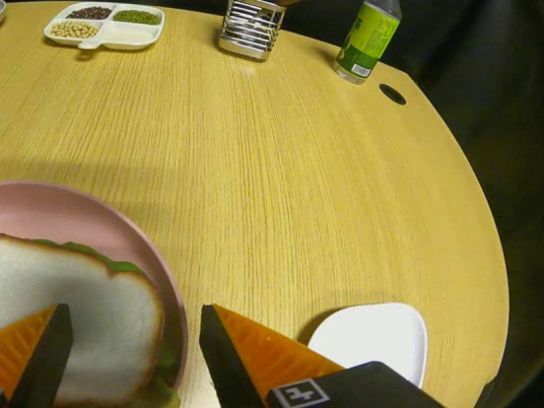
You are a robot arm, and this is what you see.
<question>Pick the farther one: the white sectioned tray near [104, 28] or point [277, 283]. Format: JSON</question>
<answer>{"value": "white sectioned tray near [104, 28]"}</answer>
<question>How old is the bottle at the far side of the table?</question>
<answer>Can't tell from the photo.</answer>
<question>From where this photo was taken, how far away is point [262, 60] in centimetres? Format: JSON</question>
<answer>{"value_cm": 41.6}</answer>
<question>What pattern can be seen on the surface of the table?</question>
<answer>The table has a fine, streaky wood-grain pattern.</answer>
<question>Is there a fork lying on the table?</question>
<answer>No, there is no fork in view on the table.</answer>
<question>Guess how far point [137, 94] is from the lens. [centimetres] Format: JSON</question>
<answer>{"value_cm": 29.0}</answer>
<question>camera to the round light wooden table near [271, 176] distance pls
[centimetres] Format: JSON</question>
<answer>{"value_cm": 29.0}</answer>
